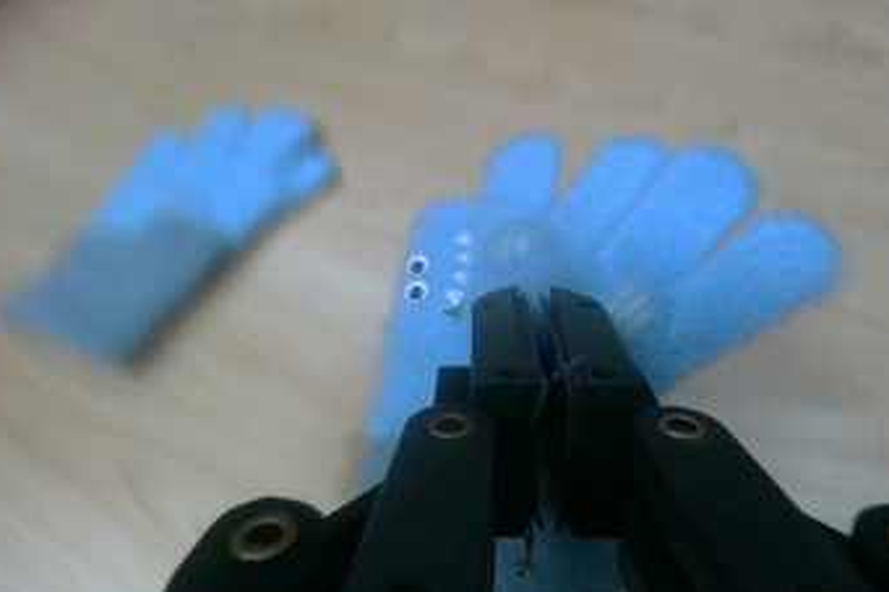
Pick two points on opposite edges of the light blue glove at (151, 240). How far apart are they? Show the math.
True span ≈ 13.2 cm
Opposite edges: (48, 335), (291, 113)
Span in pixels = sqrt((291 - 48)^2 + (335 - 113)^2) = 329 px
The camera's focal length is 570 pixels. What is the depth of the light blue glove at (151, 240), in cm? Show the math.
Distance from the camera = focal length * true span / span in pixels = 570 * 13.2 / 329 = 22.9 cm
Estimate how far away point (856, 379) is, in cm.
17.9
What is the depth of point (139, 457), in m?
0.187
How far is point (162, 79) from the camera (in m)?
0.281
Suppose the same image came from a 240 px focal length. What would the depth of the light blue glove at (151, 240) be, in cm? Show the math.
Distance from the camera = focal length * true span / span in pixels = 240 * 13.2 / 329 = 9.6 cm
